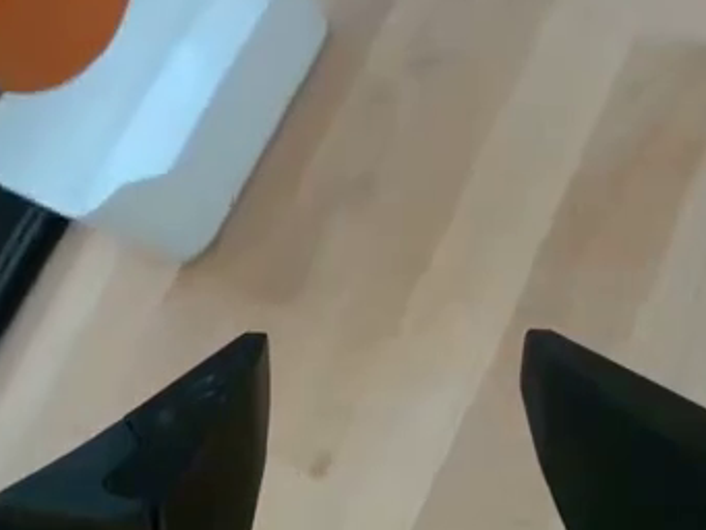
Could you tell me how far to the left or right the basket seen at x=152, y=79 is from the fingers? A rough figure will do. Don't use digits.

One hundred forty-one millimetres to the left.

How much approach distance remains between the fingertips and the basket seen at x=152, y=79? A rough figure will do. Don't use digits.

Three hundred eighty-two millimetres.

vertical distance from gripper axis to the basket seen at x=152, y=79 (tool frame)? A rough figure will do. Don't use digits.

Eleven millimetres up.

